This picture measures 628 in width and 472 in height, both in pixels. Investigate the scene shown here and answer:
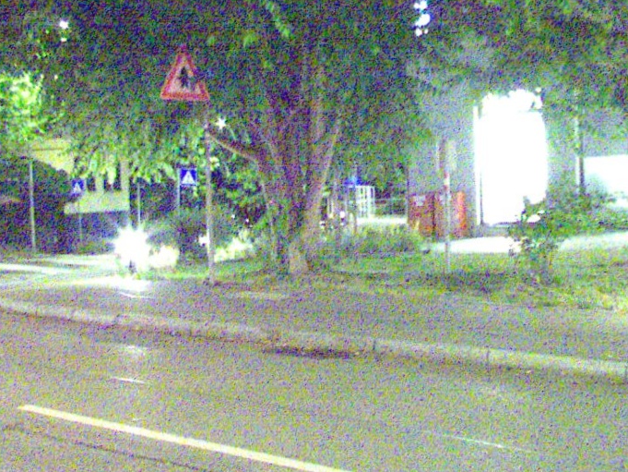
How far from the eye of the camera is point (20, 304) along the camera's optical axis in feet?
38.1

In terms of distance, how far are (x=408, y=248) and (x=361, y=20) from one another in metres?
9.53

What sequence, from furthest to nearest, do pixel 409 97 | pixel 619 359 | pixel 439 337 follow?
1. pixel 409 97
2. pixel 439 337
3. pixel 619 359

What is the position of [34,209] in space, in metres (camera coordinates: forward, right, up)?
(38.07, -11.87, 1.08)

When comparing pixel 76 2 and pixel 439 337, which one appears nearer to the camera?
pixel 439 337

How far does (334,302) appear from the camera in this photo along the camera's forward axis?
10.6m

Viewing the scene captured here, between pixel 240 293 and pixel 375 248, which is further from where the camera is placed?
pixel 375 248

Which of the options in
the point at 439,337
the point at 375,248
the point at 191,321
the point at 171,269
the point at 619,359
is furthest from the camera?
the point at 375,248

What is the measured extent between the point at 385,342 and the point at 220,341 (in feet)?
5.90

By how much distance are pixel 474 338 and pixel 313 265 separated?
5.01m

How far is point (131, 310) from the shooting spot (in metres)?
10.5

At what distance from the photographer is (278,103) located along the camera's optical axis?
42.5ft

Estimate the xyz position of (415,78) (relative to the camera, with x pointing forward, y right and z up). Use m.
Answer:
(10.73, 1.15, 1.76)

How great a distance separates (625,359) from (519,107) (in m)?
6.53

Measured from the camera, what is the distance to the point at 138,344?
910cm

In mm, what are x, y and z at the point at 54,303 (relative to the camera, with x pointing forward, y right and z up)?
(11642, -3352, -847)

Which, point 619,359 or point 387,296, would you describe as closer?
point 619,359

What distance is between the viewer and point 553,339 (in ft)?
27.0

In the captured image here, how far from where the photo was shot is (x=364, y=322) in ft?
30.6

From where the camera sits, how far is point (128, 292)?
1223 centimetres

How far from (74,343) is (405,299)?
12.7 ft

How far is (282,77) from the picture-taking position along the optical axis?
40.9 feet

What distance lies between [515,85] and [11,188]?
29.1m
